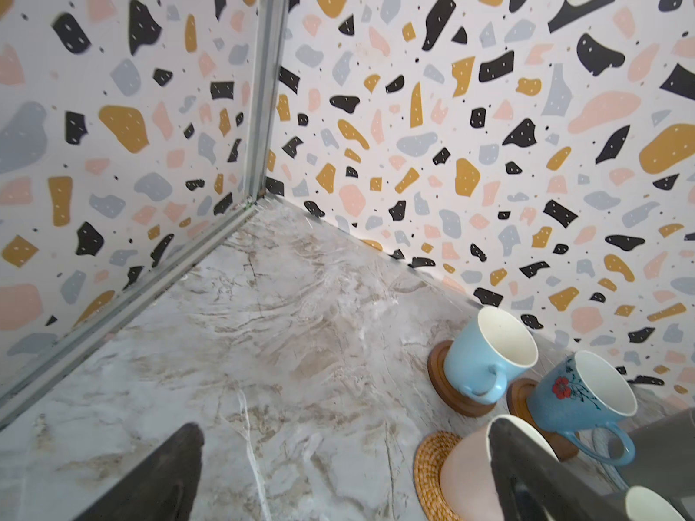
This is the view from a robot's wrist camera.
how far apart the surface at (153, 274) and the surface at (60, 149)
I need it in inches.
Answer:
Estimated: 8.1in.
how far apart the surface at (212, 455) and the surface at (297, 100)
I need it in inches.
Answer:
Estimated: 19.5in.
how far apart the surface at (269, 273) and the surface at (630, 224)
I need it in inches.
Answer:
Estimated: 22.2in.
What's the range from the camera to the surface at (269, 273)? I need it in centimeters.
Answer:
Somewhere near 45.3cm.
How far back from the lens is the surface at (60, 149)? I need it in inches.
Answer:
Approximately 10.6in.
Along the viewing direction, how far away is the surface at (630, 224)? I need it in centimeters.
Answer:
Roughly 46.0cm.
